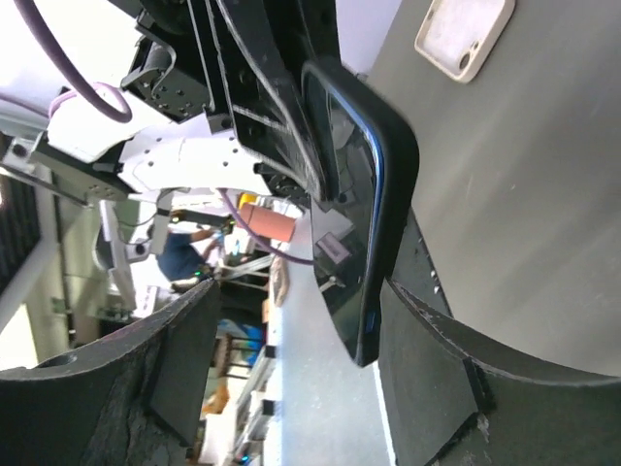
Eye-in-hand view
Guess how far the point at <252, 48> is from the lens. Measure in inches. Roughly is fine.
7 in
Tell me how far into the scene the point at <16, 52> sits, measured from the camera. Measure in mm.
651 mm
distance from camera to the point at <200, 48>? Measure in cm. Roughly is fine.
20 cm
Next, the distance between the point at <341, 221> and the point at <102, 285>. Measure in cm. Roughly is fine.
516 cm
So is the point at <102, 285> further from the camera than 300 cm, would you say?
Yes
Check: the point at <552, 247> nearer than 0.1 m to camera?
No
